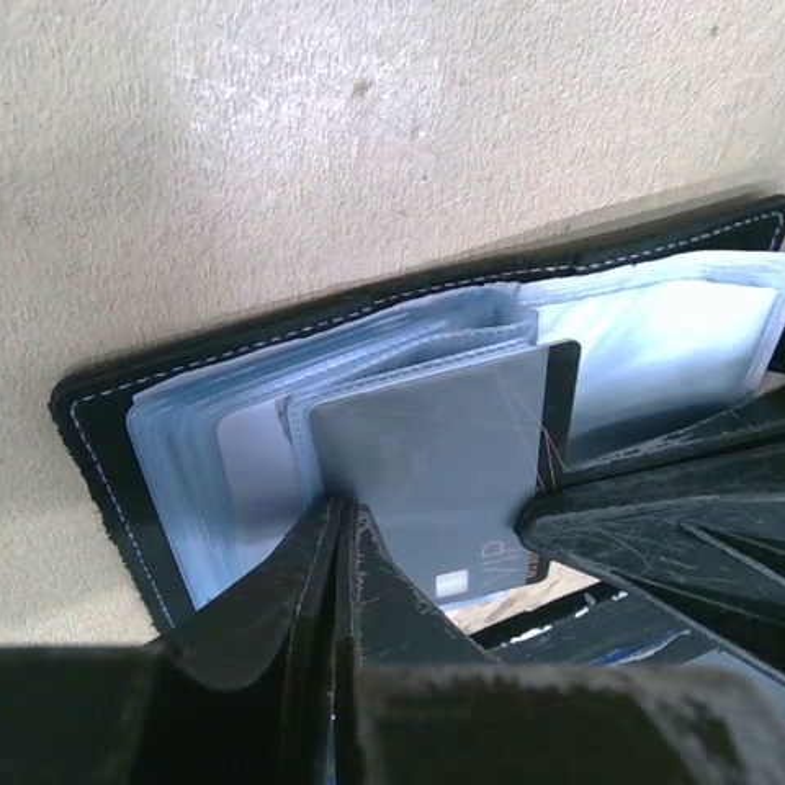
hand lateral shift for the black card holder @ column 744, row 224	9 centimeters to the right
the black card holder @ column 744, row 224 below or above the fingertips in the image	above
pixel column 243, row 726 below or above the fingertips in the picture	below
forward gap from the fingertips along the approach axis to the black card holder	5 centimeters
